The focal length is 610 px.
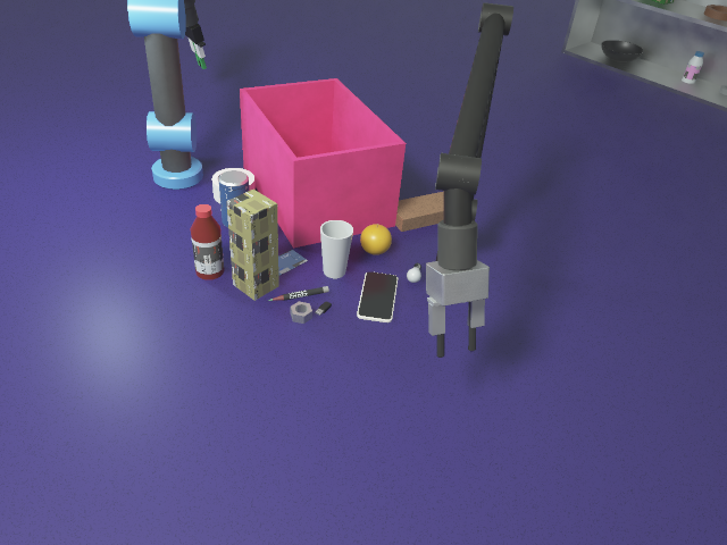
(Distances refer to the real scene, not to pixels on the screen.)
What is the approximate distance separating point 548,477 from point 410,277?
49.4cm

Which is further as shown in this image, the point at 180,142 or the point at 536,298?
the point at 180,142

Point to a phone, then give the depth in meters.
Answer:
(377, 296), 1.255 meters

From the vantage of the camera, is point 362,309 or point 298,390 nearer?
point 298,390

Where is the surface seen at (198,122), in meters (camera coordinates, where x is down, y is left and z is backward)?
(-0.450, 0.494, -1.827)

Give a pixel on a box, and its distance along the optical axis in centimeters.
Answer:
(253, 243), 114.5 centimeters

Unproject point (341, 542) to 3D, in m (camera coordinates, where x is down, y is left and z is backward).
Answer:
(0.377, 0.031, -0.855)

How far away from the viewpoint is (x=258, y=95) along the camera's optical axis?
4.985ft

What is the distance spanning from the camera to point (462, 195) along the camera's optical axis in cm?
84.7

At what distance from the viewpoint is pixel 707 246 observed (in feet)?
4.936

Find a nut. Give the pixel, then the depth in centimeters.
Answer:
[303, 309], 120.9 centimeters

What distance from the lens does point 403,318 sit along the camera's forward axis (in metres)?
1.223

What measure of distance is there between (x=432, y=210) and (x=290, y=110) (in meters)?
0.458

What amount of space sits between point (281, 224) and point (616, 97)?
1.470m

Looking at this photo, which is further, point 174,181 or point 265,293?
point 174,181

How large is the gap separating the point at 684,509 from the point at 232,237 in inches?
35.16

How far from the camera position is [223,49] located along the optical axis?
2312 mm

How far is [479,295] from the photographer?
895mm

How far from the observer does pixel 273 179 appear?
140.5cm

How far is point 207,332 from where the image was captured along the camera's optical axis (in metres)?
1.153
